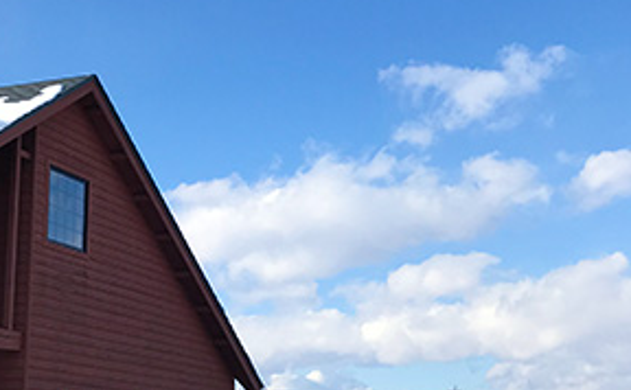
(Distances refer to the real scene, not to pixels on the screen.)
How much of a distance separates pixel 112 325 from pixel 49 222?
2.50 m

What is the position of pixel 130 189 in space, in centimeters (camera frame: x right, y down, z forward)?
(-354, -11, 2105)

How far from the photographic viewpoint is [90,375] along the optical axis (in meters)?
18.6

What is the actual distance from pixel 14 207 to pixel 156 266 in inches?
192

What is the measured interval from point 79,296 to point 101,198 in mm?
2171

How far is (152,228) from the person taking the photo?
21.5m

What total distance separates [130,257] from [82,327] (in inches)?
94.4

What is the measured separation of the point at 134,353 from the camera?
20260 mm

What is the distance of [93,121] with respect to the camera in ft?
65.6

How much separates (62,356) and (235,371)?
274 inches

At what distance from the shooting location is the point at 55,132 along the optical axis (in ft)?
61.0

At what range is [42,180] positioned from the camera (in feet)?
58.8

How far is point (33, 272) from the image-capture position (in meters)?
17.3

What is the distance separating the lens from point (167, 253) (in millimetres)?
21863

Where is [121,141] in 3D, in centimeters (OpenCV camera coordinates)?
(-354, -98, 2011)

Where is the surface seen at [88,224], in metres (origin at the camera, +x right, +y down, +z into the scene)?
(-3.98, 0.52, 19.25)

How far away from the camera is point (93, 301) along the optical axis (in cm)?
1899

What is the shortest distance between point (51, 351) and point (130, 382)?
277 centimetres
